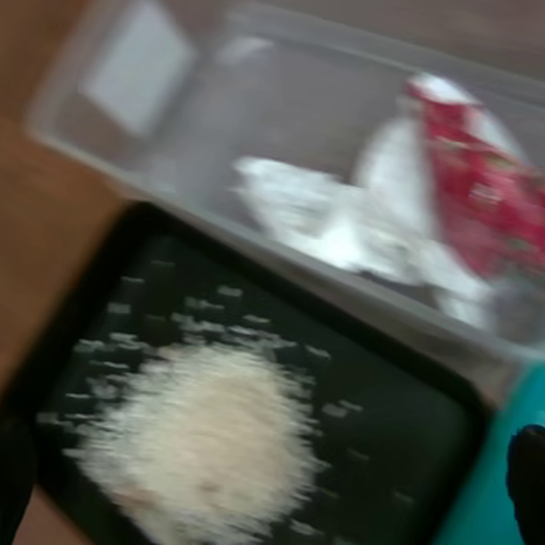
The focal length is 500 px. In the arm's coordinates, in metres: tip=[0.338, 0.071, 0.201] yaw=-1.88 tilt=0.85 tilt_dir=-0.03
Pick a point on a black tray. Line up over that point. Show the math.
Black tray: pixel (400, 412)
Spot straight below the gripper: (380, 449)
Gap right in the image ≈ 0.013 m
Gap up in the image ≈ 0.020 m
Image right, in the arm's axes = (cos(yaw), sin(yaw)) = (cos(-1.88), sin(-1.88)) = (-0.304, -0.953)
Image up, in the arm's axes = (-sin(yaw), cos(yaw)) = (0.953, -0.304)
Move = gap right × image right + gap up × image up = 0.013 × (-0.304, -0.953) + 0.020 × (0.953, -0.304) = (0.015, -0.018) m
Goal = tip + move = (0.338, 0.071) + (0.015, -0.018) = (0.353, 0.053) m
Distance to move = √(0.015² + (-0.018)²) = 0.023 m
Already lined up (within 0.02 m)? 0.023 ≥ 0.02, so no
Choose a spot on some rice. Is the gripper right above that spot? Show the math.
Rice: pixel (197, 454)
Spot straight below the gripper: (380, 449)
Gap right in the image ≈ -0.112 m
Gap up in the image ≈ -0.003 m
Image right, in the arm's axes = (cos(yaw), sin(yaw)) = (cos(-1.88), sin(-1.88)) = (-0.304, -0.953)
Image up, in the arm's axes = (-sin(yaw), cos(yaw)) = (0.953, -0.304)
Move = gap right × image right + gap up × image up = -0.112 × (-0.304, -0.953) + (-0.003) × (0.953, -0.304) = (0.031, 0.108) m
Goal = tip + move = (0.338, 0.071) + (0.031, 0.108) = (0.369, 0.179) m
Distance to move = √(0.031² + 0.108²) = 0.112 m
Lined up (within 0.02 m)? 0.112 ≥ 0.02, so no
